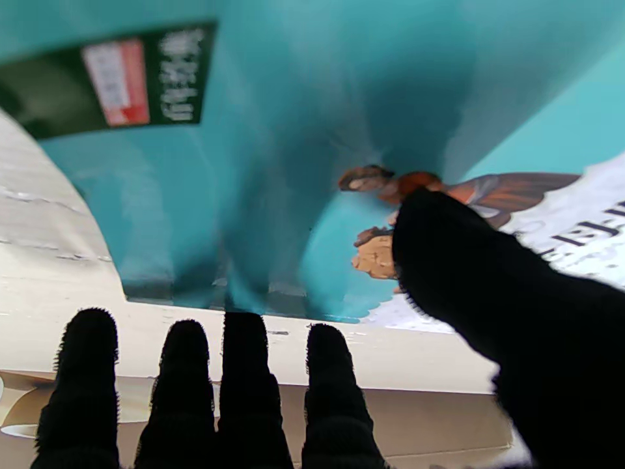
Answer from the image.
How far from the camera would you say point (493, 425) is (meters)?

0.578 m or so.

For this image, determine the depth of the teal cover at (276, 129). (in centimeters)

Roughly 7.8 cm from the viewpoint.

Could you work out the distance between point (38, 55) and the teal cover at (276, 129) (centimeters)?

Best guess: 4.7 cm.

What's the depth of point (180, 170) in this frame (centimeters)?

8.9 cm, roughly.

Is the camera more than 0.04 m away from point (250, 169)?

yes

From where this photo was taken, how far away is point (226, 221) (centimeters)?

That's 11.0 cm.

